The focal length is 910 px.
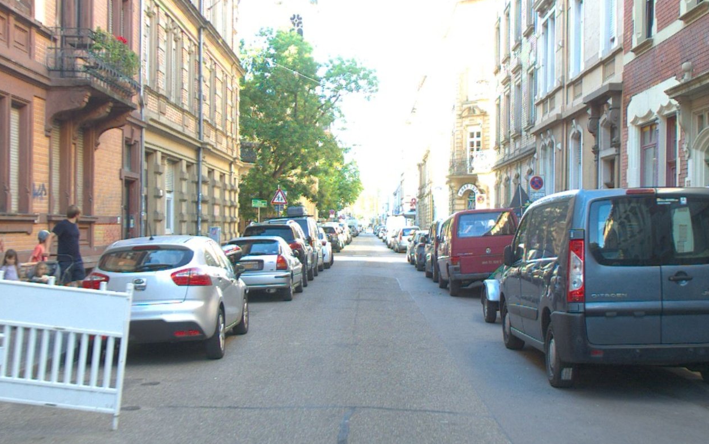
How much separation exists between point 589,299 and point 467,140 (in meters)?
50.5

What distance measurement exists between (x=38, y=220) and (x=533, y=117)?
69.5 ft

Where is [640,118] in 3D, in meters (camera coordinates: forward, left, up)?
(20.18, -6.29, 2.15)

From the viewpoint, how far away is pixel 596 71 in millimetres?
23898

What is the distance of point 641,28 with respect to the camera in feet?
66.0

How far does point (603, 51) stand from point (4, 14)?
47.5ft

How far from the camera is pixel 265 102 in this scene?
53.6 metres

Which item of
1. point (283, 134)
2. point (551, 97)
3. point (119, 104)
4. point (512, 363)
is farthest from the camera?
point (283, 134)

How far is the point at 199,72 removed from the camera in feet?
108

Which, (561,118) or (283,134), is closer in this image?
(561,118)

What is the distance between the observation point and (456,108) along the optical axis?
194 ft

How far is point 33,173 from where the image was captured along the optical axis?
54.2ft

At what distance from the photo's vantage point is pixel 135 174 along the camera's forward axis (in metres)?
23.8

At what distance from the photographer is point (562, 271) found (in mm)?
8901

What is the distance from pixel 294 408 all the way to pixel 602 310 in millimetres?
3077

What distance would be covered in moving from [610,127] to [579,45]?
414cm

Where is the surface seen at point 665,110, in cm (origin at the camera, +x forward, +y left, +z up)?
(1851, -626, 214)

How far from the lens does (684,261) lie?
8.28 m

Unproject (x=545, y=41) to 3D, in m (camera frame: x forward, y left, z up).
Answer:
(30.14, -6.28, 5.64)

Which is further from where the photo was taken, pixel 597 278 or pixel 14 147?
pixel 14 147

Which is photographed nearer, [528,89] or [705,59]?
[705,59]

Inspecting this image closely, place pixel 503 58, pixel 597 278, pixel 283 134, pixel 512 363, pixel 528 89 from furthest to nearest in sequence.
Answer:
pixel 283 134
pixel 503 58
pixel 528 89
pixel 512 363
pixel 597 278

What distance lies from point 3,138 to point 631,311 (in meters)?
11.1
